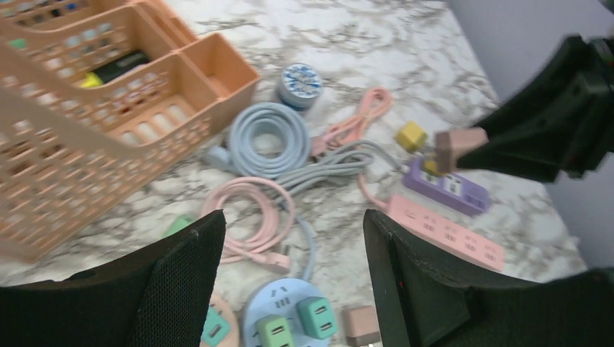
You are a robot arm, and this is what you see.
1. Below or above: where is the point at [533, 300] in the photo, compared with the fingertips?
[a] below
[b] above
[a]
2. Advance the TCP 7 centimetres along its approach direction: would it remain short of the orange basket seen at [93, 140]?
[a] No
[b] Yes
[b]
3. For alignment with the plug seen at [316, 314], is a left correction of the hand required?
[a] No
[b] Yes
[a]
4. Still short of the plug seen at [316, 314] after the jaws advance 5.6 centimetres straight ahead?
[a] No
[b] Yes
[a]
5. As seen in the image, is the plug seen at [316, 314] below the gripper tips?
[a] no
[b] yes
[b]
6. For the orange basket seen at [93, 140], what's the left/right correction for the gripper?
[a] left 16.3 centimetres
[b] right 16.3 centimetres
[a]
